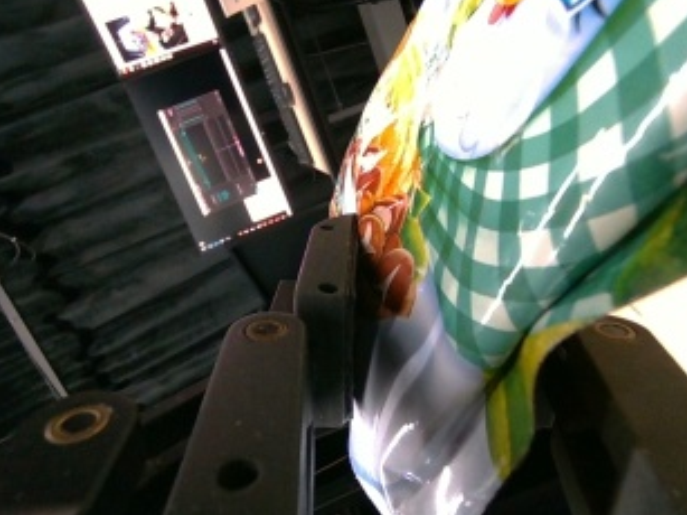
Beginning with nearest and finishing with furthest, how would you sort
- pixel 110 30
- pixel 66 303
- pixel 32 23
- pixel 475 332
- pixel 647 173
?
pixel 647 173 → pixel 475 332 → pixel 110 30 → pixel 32 23 → pixel 66 303

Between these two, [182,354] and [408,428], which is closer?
[408,428]

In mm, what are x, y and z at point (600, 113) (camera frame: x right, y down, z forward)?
(29, -16, 52)

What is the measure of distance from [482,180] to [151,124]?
1700mm

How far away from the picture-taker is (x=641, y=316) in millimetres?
418

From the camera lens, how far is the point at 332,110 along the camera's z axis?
69.13 inches

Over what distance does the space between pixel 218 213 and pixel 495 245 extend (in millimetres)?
1683

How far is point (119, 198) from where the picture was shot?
203.1 centimetres

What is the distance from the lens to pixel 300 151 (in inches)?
62.31

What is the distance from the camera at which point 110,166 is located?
6.548 feet

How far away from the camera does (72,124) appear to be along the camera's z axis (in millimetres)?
1941

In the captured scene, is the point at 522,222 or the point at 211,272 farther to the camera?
the point at 211,272

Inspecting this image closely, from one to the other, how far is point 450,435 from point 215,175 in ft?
5.439

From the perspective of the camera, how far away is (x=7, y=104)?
1.908 m

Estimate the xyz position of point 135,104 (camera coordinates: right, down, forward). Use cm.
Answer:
(-64.9, -48.2, 157.5)

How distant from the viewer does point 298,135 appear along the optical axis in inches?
59.49

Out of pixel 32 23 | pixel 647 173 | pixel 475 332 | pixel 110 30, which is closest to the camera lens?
pixel 647 173

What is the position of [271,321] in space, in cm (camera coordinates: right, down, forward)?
(-1.1, 1.0, 8.0)

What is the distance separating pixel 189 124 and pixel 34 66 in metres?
0.754

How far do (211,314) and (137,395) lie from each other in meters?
0.525

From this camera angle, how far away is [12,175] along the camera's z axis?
77.92 inches

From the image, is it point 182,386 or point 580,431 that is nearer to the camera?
point 580,431

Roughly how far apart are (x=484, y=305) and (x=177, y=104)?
66.15 inches
